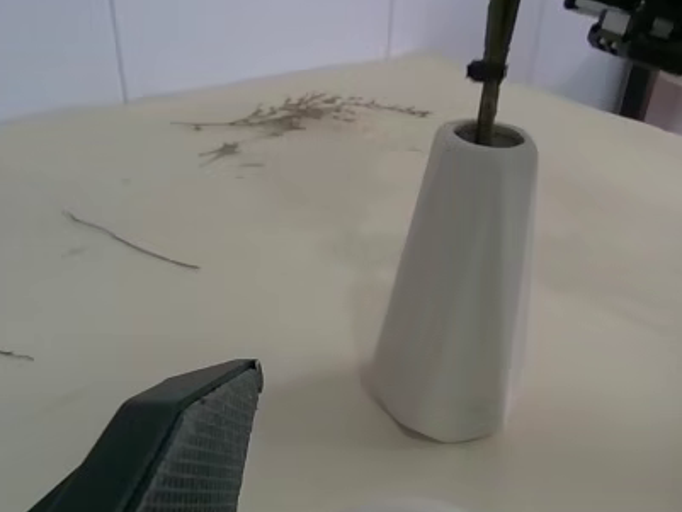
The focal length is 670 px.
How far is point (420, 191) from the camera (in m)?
0.28
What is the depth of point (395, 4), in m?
0.81
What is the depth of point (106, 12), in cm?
59.1
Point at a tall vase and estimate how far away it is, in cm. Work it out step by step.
Position in the image: (451, 342)
Edges: (428, 436), (510, 128)
Size in the image = √((510 − 428)² + (436 − 128)²) = 319 px
True size ≈ 13.9 cm
Distance from the camera = focal length × true size ÷ size in the image = 670 × 13.9 ÷ 319 = 29.2 cm
